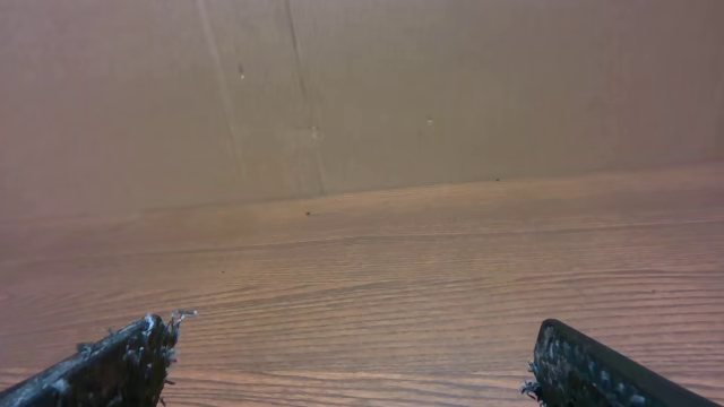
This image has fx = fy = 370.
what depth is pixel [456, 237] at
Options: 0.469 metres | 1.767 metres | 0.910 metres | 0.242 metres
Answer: 0.469 metres
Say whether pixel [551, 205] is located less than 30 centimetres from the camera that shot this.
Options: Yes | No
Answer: No
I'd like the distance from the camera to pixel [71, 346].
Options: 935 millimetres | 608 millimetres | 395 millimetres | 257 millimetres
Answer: 395 millimetres
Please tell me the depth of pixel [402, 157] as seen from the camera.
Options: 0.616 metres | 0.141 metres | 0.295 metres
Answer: 0.616 metres
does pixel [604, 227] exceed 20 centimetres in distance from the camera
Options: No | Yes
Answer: Yes
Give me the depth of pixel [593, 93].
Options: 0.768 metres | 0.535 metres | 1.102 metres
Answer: 0.535 metres
